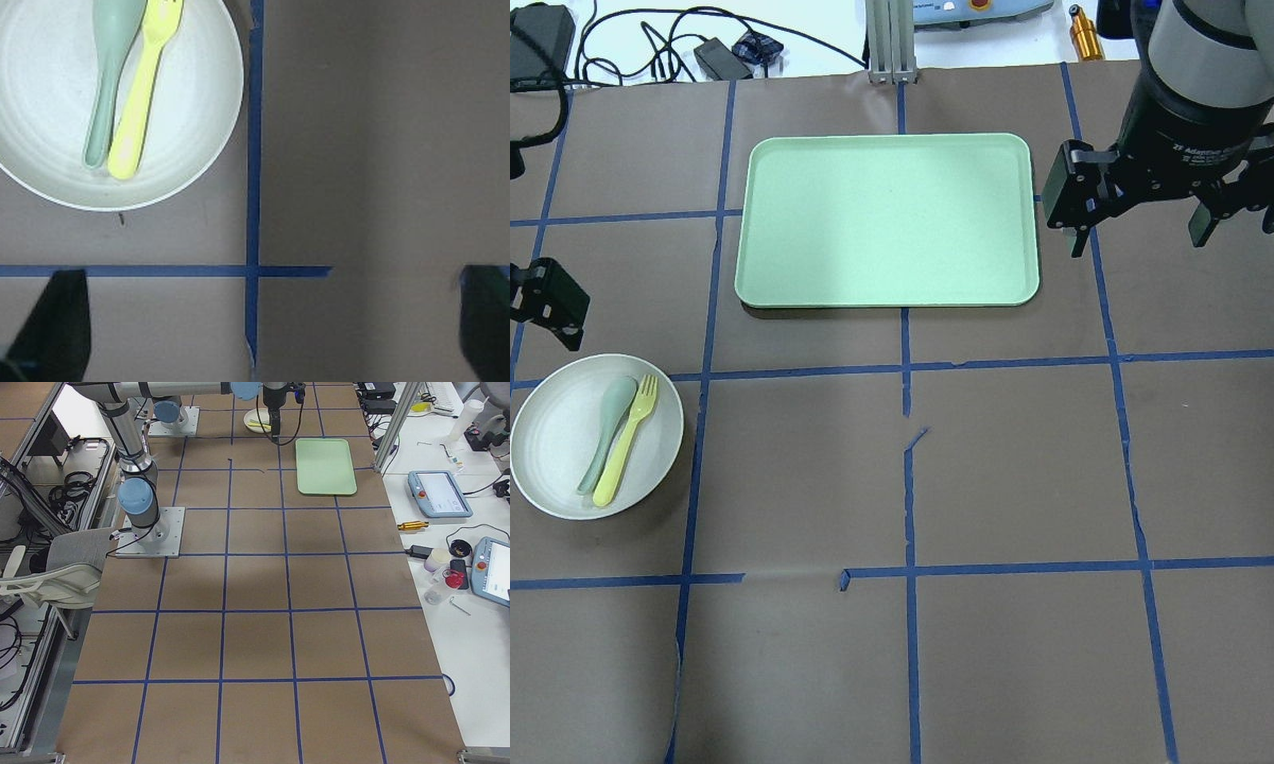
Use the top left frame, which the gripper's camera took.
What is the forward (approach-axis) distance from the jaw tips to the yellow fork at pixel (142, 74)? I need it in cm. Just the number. 28.6
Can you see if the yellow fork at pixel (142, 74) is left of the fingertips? Yes.
